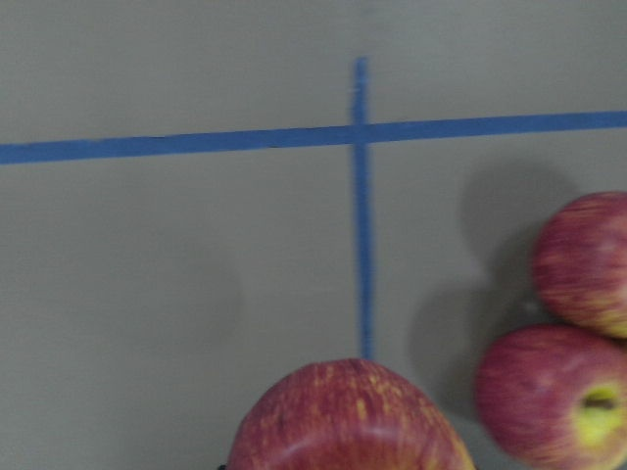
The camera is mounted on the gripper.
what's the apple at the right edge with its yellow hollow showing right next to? It's right next to another red apple, which is just above it in the view.
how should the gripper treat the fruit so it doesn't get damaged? Grip it gently around its widest part and set it down softly so it doesn't bruise.
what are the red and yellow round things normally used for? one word Eating
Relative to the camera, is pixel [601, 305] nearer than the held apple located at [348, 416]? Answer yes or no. no
